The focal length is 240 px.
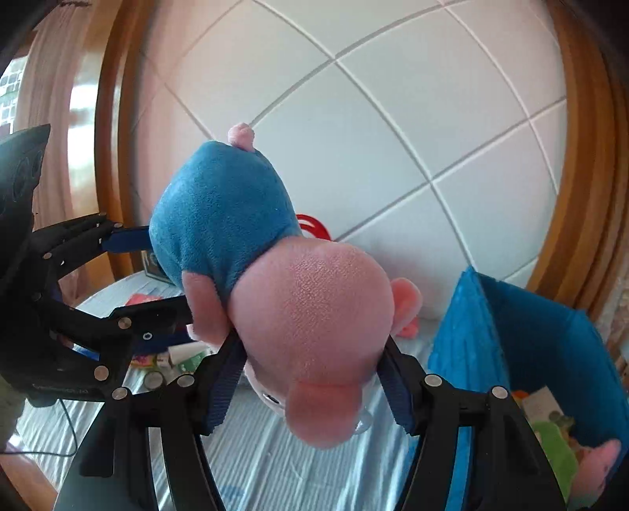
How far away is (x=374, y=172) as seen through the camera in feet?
1.91

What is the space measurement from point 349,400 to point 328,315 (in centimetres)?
3.6

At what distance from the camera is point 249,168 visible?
0.11m

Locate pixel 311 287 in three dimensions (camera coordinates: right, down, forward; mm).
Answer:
(1, 7, 90)

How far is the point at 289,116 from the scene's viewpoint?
554mm

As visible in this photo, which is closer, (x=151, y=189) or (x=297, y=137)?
(x=297, y=137)

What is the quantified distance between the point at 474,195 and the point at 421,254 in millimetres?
239

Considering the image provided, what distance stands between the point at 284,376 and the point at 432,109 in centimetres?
67.0

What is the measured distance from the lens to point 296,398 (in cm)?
8.2

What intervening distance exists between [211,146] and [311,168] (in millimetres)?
548

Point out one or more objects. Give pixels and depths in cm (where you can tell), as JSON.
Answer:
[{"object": "blue container", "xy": [550, 346]}, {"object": "white quilted headboard", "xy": [393, 138], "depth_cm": 52.8}]

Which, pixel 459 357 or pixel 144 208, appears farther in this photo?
pixel 144 208

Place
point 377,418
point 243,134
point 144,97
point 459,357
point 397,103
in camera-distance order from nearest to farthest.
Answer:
point 243,134
point 459,357
point 377,418
point 397,103
point 144,97

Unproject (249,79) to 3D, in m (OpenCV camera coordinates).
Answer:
(-0.170, -0.533, 0.515)

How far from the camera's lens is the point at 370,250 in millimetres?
680

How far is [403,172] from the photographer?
563 millimetres

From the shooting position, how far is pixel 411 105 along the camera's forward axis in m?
0.47

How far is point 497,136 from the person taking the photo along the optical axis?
43.8 centimetres
